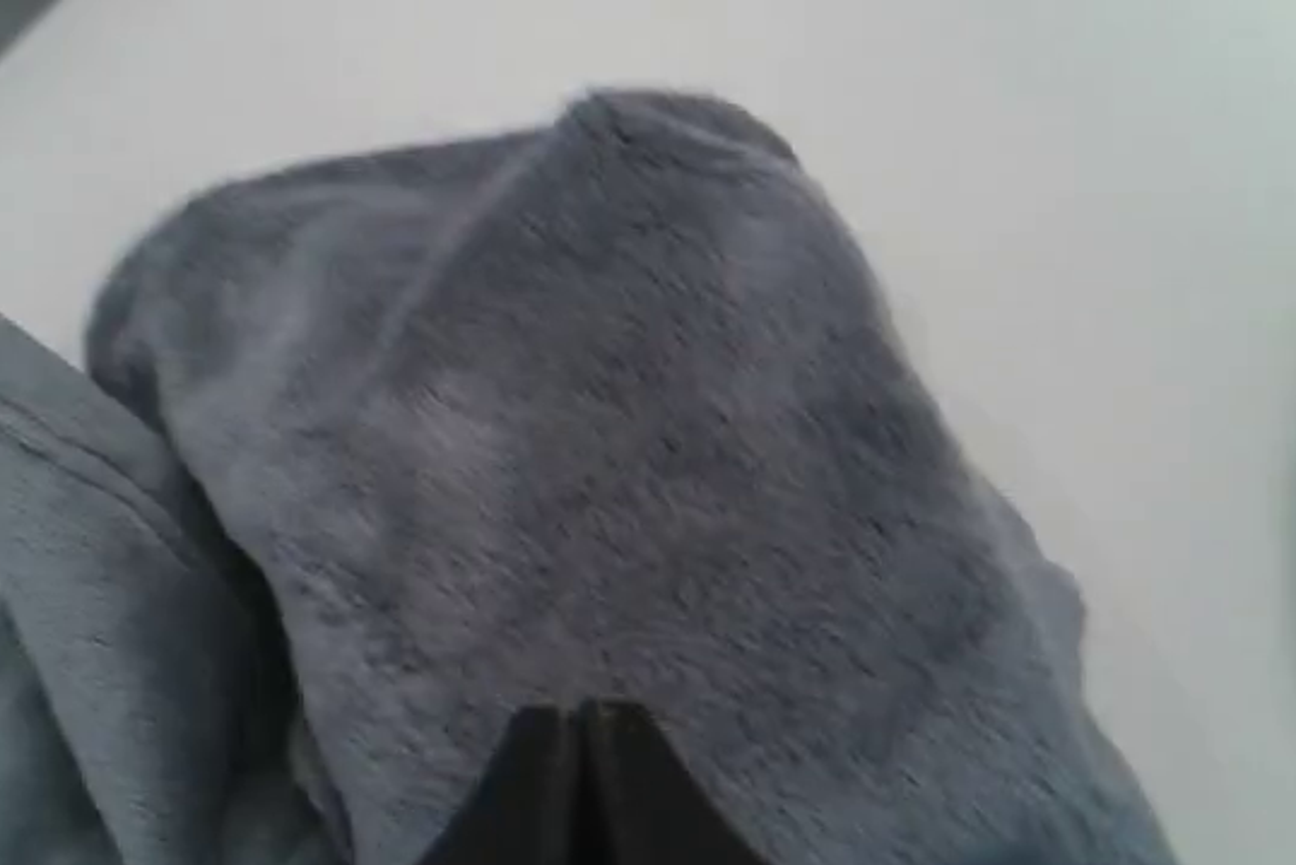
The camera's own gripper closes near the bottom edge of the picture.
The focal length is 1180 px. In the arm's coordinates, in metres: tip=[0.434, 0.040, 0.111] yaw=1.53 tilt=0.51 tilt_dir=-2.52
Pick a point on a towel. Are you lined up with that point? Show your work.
Towel: at (437, 439)
Spot straight below the gripper: (793, 697)
Error right in the picture: about -0.041 m
Error up in the picture: about 0.047 m
Picture right, in the arm's axes = (cos(yaw), sin(yaw)) = (cos(1.53), sin(1.53)) = (0.041, 0.999)
Picture up, in the arm's axes = (-sin(yaw), cos(yaw)) = (-0.999, 0.041)
Move = error right * picture right + error up * picture up = -0.041 * (0.041, 0.999) + 0.047 * (-0.999, 0.041) = (-0.049, -0.039) m
Target = tip + move = (0.434, 0.040) + (-0.049, -0.039) = (0.385, 0.001) m
Distance to move = sqrt((-0.049)^2 + (-0.039)^2) = 0.063 m
Lined up (within 0.02 m)? 0.063 >= 0.02, so no
